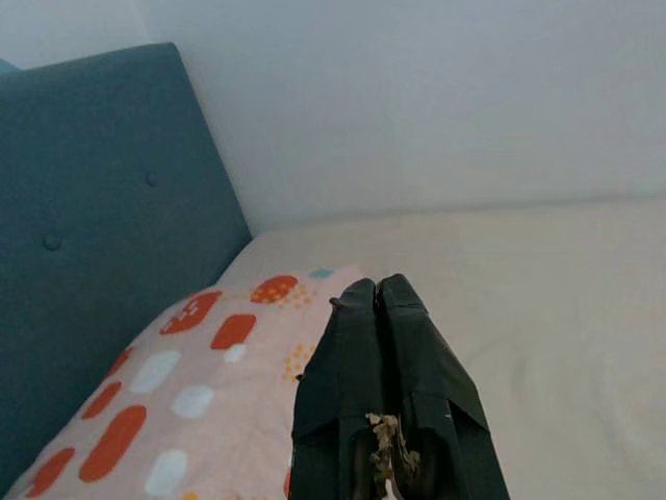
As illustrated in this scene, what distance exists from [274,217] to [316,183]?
0.456 ft

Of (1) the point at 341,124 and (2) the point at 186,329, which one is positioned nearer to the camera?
(2) the point at 186,329

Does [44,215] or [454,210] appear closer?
[44,215]

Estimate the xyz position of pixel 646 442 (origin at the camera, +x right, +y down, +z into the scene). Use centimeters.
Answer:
(30.6, 19.2, 41.3)

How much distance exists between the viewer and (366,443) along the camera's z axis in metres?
0.06

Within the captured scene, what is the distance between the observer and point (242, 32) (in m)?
0.81

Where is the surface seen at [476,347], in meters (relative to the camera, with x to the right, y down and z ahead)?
(0.190, 0.136, 0.563)

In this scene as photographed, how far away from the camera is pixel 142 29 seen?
85.5 cm

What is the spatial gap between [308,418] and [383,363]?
0.052 feet

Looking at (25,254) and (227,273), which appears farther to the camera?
(227,273)

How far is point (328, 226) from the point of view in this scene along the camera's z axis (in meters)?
0.95

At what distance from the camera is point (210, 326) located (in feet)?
1.62

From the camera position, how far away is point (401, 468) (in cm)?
6.3

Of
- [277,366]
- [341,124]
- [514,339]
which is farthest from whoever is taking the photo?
[341,124]

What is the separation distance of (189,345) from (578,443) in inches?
16.61

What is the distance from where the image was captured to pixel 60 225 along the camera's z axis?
0.57 meters

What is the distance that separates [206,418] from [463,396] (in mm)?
367

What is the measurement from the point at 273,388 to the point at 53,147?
454 mm

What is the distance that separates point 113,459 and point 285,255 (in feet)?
1.82

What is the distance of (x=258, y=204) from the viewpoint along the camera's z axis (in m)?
0.97

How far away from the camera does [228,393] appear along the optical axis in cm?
40.4

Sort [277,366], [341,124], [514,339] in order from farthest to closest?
[341,124] > [514,339] > [277,366]

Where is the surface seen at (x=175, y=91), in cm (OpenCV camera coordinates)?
(-31.2, -30.3, 82.5)
